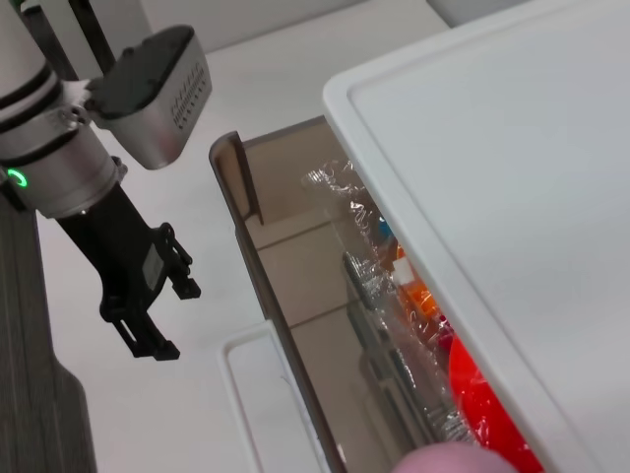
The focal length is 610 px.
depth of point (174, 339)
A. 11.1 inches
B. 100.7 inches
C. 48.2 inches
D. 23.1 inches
D.
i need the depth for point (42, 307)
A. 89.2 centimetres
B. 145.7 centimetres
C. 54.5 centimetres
B.
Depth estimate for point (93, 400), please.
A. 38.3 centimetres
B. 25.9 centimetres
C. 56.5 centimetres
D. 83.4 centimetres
C.
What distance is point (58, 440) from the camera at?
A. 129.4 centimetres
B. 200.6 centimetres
A.
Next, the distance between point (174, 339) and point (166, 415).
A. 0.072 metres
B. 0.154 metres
A.
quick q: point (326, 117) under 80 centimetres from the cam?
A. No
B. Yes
B.
